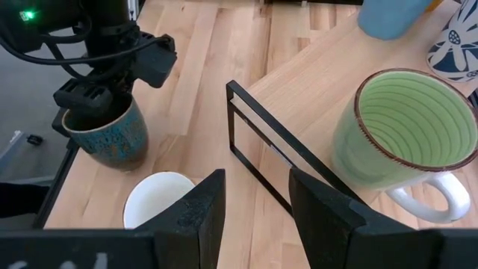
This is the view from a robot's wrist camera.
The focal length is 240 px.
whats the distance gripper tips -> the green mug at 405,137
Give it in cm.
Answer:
It measures 18.5 centimeters.
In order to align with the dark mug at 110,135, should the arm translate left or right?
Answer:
Pretty sure it's left.
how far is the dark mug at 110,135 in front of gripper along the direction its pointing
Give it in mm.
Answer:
191 millimeters ahead.
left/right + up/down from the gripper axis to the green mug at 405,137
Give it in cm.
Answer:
Go 14.5 centimeters to the right and 2.3 centimeters down.
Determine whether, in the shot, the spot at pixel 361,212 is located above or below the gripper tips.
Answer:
The spot at pixel 361,212 appears below the gripper tips in the shot.
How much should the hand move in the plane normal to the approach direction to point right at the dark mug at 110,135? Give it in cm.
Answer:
To center the dark mug at 110,135 on the tool axis, the gripper moves 17.2 centimeters to the left and 5.1 centimeters down.
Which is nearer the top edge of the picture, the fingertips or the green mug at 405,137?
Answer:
The green mug at 405,137 is nearer the top of the picture than the fingertips.
